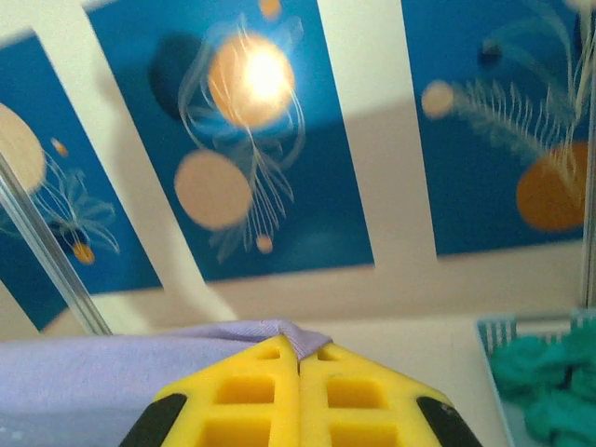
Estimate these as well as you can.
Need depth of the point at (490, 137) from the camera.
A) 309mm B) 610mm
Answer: B
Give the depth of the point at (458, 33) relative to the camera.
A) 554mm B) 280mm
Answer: A
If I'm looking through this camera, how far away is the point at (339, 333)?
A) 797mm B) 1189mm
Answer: A
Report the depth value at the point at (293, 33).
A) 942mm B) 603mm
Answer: B
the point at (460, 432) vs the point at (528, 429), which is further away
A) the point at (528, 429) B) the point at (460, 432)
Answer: A
